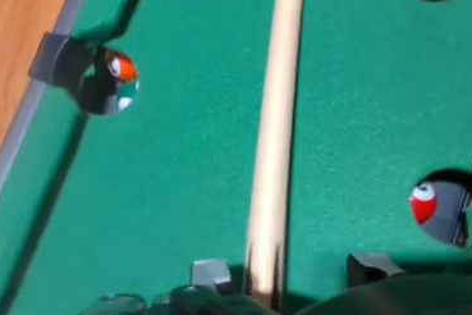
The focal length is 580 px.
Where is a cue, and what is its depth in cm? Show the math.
Location: (264, 284)
Opposite edges: (261, 107), (293, 109)
Span in pixels = √((293 - 261)² + (109 - 107)²) = 32 px
True span ≈ 1.4 cm
Distance = focal length × true span / span in pixels = 580 × 1.4 / 32 = 25.4 cm
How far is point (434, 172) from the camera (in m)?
0.270
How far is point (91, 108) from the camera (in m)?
0.297
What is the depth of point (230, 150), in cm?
27.6
